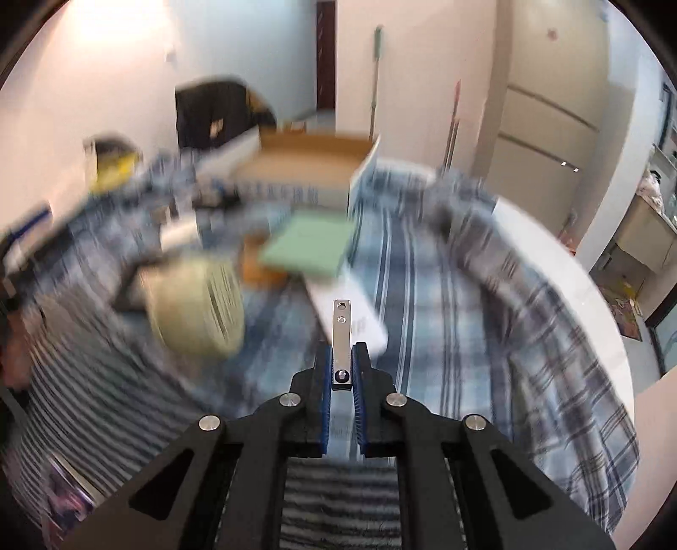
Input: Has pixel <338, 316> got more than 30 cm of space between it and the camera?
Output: no
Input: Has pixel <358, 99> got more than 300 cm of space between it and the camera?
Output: no
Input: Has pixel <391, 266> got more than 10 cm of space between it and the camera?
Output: yes
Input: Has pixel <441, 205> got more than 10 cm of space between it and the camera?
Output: yes
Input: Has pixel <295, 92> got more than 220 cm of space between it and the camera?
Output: yes
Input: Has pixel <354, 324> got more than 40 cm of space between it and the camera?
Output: no
